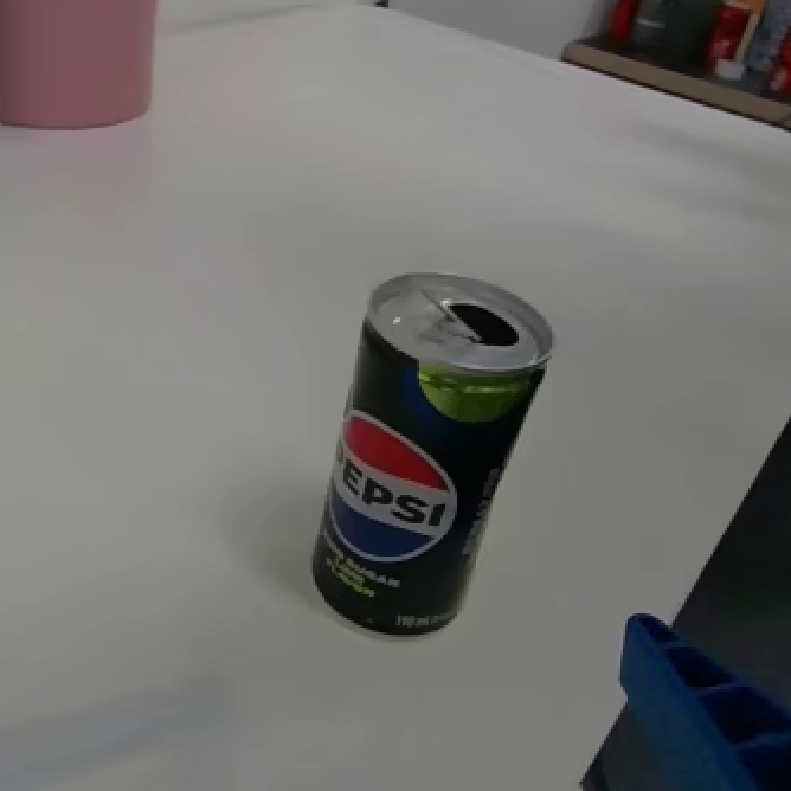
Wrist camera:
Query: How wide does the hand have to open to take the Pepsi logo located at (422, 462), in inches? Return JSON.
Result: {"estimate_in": 1.5}
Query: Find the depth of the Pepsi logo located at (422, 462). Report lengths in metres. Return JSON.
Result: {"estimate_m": 0.254}
